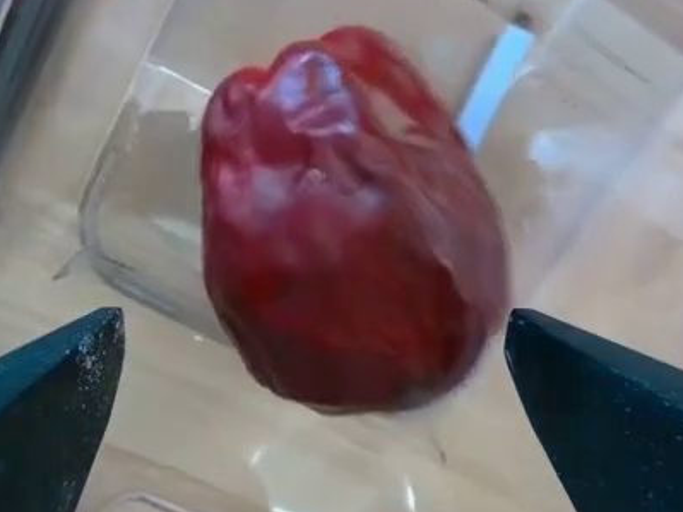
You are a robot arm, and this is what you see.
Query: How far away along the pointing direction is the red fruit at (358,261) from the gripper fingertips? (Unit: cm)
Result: 0.7 centimeters
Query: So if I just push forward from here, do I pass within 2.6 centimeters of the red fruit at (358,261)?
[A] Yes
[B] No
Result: A
